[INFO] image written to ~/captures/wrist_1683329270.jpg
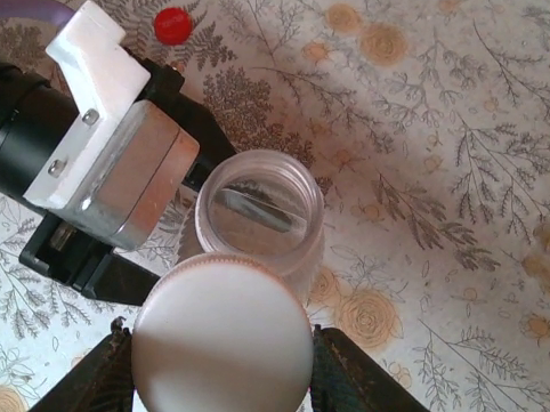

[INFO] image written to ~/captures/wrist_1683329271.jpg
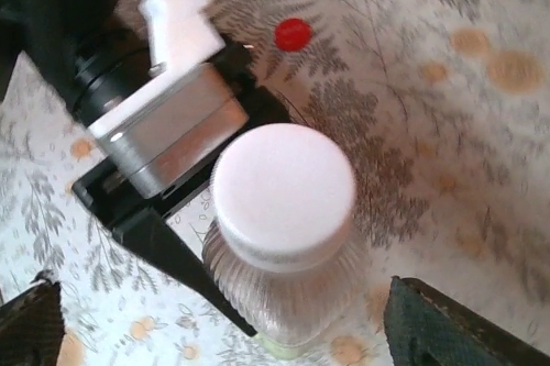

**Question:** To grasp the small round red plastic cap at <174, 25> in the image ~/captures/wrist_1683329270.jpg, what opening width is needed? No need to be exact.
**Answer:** 3 cm.

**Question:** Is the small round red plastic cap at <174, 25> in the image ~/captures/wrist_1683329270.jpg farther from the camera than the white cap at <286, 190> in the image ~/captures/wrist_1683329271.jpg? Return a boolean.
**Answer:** True

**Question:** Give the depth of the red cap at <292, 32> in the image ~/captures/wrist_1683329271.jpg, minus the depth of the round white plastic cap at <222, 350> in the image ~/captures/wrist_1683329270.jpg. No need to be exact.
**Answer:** 28 cm.

